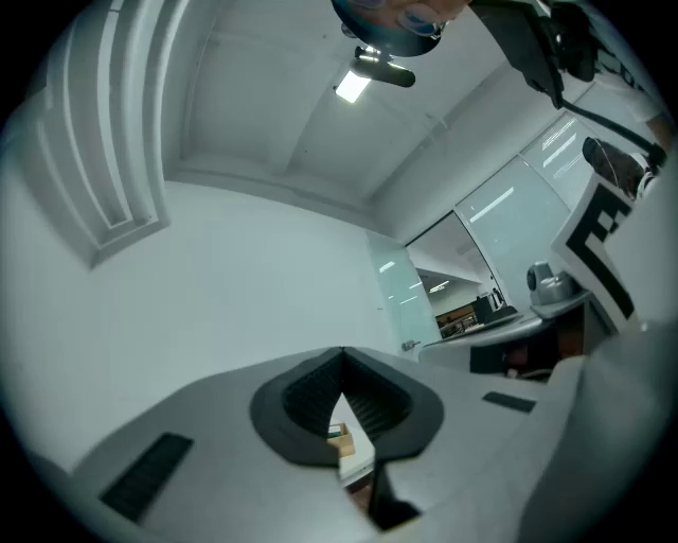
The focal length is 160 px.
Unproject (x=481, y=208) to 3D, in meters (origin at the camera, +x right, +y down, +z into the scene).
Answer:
(1.482, -0.662, 1.273)

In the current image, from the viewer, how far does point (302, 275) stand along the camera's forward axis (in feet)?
3.612

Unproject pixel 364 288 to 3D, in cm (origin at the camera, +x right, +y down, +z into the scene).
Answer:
(22.4, 14.7, 135.8)

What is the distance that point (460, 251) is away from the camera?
216.5cm

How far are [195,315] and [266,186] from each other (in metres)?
1.294

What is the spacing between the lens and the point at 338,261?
133.0cm

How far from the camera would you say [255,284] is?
902mm

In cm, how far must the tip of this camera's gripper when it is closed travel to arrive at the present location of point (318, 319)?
96.2

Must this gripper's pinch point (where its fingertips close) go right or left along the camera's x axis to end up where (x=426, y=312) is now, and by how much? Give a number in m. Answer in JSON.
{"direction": "right", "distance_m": 0.978}

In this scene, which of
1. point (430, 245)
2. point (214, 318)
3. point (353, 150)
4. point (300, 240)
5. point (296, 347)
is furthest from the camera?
point (430, 245)

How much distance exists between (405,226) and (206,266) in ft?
6.806

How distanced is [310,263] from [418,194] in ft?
5.120

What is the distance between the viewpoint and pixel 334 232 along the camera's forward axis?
145.1cm

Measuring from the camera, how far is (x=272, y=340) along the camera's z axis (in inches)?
32.45

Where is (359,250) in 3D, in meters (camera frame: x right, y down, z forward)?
(0.201, -0.205, 1.528)

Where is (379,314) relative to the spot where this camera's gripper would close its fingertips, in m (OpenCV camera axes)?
(0.345, 0.314, 1.222)

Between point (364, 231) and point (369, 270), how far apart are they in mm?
492

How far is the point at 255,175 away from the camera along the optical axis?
1353 millimetres

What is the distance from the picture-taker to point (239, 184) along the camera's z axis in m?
1.224

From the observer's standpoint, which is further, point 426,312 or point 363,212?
point 363,212

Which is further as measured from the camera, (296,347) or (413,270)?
(413,270)

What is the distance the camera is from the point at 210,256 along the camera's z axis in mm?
808

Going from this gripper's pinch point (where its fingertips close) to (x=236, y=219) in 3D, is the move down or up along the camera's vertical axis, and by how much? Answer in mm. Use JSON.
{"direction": "up", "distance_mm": 429}

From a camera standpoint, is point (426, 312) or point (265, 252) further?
point (426, 312)

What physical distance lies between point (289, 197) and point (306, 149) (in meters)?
0.607

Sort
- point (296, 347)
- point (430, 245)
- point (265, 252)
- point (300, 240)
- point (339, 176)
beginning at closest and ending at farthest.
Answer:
1. point (296, 347)
2. point (265, 252)
3. point (300, 240)
4. point (339, 176)
5. point (430, 245)

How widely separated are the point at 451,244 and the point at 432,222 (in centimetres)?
76.8
